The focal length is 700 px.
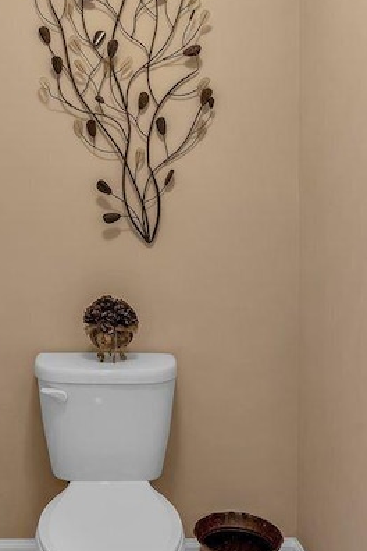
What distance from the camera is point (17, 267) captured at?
2.16 meters

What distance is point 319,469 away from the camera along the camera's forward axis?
214 cm

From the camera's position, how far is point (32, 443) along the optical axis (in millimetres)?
2225

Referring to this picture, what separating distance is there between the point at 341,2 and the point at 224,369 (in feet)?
3.72

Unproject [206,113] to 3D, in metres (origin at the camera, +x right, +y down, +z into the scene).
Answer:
(0.07, -0.51, 2.19)

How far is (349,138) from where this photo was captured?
6.01 ft

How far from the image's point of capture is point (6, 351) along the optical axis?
218 cm

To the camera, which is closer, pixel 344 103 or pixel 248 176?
pixel 344 103

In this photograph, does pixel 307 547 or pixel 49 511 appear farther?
pixel 307 547

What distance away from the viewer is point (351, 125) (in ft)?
5.97

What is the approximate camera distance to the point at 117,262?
2194mm

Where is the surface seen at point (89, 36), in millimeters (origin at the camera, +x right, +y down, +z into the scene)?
(-292, -741, 2111)

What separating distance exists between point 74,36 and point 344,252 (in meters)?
1.03

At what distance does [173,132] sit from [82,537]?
1.19 meters

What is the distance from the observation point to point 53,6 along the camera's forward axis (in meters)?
2.09

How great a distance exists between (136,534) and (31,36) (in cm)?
144

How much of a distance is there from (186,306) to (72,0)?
1017mm

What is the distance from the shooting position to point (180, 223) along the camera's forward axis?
7.25 feet

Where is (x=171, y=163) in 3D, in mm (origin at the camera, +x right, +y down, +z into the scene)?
(-41, -353, 2184)

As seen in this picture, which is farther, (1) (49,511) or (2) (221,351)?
(2) (221,351)

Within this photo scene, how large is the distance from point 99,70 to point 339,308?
1.00 meters
